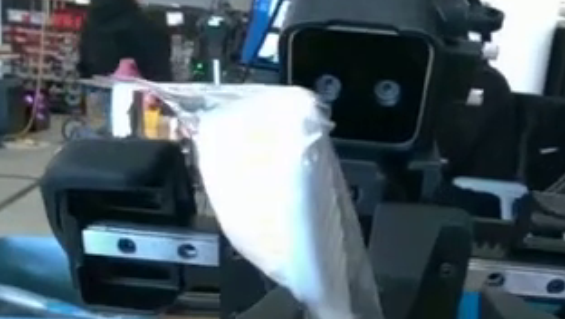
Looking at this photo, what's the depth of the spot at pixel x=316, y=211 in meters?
0.102 m

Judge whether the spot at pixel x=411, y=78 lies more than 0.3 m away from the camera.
No

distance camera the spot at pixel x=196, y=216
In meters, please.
0.207 m

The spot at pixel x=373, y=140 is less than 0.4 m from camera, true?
Yes

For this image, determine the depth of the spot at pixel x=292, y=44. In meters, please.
0.183 m

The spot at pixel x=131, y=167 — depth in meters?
0.185 m

